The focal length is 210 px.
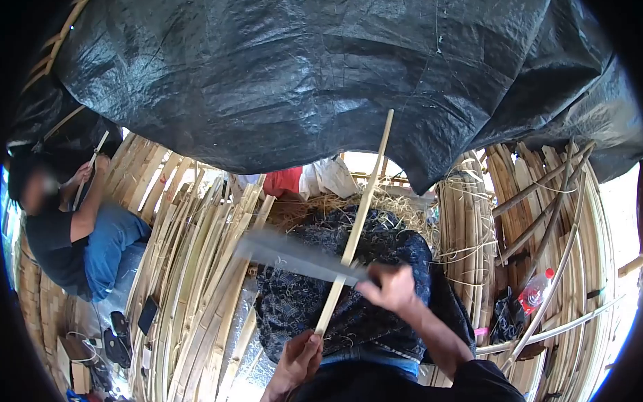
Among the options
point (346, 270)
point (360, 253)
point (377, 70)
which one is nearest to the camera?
point (346, 270)

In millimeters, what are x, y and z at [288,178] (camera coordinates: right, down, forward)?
(-151, -102, 973)

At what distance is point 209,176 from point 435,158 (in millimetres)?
1437

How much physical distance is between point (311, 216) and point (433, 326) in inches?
34.68

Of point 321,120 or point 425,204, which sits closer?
point 321,120

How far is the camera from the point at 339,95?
58.3 cm

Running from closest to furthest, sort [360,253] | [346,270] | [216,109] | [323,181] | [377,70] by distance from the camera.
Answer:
[346,270] → [377,70] → [216,109] → [360,253] → [323,181]

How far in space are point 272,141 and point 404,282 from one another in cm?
59.8

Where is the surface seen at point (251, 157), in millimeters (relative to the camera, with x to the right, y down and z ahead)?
(-272, -168, 785)

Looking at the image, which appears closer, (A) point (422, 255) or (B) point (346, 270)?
(B) point (346, 270)

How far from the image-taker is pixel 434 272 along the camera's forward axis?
1.876 ft

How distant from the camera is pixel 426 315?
36.0 centimetres

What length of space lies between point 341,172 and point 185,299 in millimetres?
947

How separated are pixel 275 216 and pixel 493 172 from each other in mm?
1166

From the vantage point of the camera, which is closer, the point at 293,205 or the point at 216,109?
the point at 216,109

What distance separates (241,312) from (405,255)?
20.62 inches

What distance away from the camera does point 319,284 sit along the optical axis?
0.516 metres

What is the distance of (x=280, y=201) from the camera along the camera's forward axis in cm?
128.4

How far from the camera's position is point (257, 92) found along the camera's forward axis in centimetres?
53.3

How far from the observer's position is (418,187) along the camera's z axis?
72.2cm

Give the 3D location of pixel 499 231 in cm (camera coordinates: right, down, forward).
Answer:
(74.8, 12.4, 65.6)

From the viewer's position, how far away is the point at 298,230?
643 millimetres

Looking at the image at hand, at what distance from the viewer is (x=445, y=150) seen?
23.41 inches
